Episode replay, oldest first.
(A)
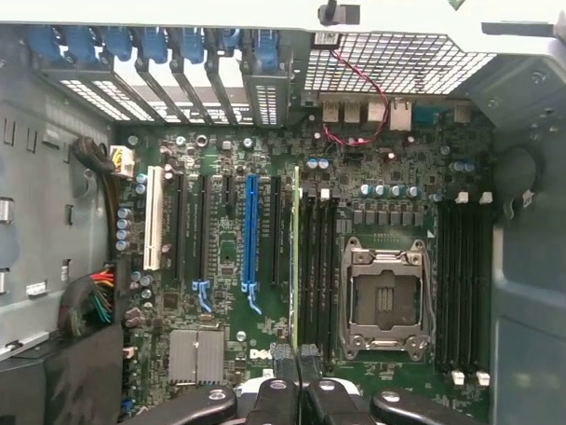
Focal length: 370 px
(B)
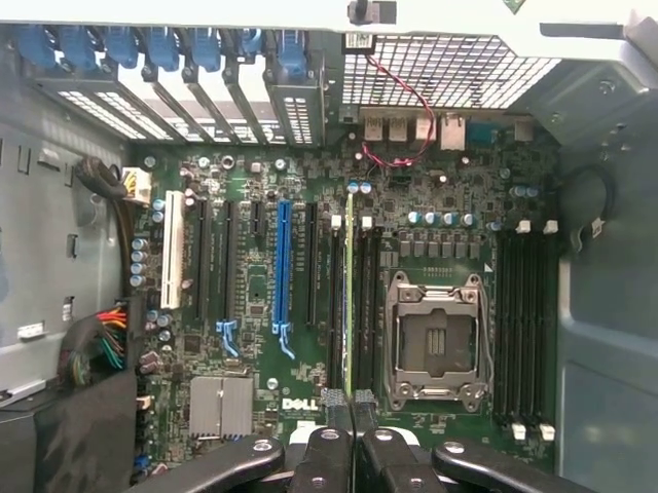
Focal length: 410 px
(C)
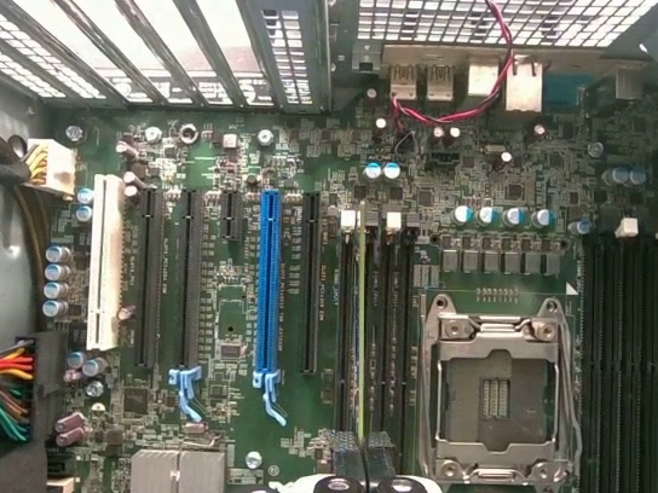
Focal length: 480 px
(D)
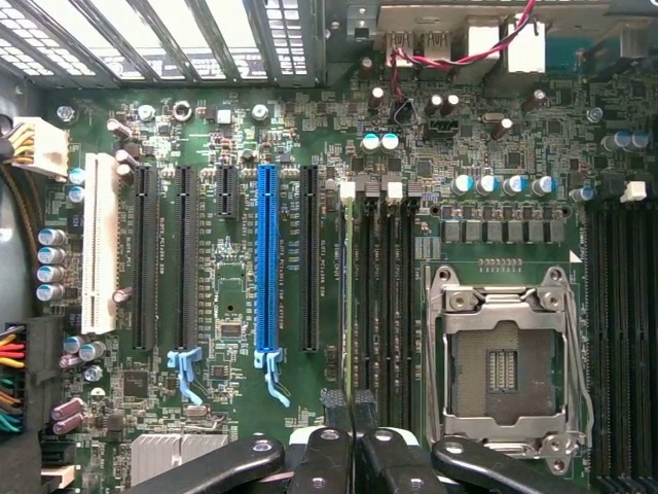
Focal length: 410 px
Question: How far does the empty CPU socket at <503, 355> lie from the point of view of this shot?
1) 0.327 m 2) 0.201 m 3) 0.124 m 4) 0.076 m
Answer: 2)

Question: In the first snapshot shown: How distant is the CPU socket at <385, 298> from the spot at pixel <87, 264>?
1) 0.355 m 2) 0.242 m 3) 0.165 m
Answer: 2)

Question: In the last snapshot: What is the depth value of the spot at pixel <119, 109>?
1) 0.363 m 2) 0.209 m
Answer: 2)

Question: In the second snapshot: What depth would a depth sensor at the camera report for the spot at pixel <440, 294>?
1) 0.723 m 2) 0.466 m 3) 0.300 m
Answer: 3)

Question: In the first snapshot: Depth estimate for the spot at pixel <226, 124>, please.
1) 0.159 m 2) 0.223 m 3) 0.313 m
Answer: 3)

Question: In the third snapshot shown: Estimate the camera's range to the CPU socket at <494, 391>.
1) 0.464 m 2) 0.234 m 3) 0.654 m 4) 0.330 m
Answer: 2)

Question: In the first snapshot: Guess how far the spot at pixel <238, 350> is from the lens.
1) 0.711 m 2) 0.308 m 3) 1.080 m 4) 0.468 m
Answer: 2)

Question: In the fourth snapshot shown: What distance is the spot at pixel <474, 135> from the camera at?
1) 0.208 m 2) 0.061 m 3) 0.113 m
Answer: 1)

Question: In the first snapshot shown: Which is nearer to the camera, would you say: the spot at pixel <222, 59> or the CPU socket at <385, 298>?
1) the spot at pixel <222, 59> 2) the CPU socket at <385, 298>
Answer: 1)

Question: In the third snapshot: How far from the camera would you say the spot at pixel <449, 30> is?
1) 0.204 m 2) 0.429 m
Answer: 1)

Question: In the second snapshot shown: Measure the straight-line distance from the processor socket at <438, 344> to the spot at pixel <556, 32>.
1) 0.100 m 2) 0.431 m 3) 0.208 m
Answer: 3)

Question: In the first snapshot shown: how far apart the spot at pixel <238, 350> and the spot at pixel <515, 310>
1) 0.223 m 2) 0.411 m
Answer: 1)

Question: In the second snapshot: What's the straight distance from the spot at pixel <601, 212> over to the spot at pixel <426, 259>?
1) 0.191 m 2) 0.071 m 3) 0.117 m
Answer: 3)

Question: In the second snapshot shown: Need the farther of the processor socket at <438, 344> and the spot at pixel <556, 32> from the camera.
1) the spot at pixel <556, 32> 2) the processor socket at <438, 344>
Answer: 2)

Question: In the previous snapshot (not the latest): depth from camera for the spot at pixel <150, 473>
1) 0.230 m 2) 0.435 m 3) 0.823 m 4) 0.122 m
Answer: 1)

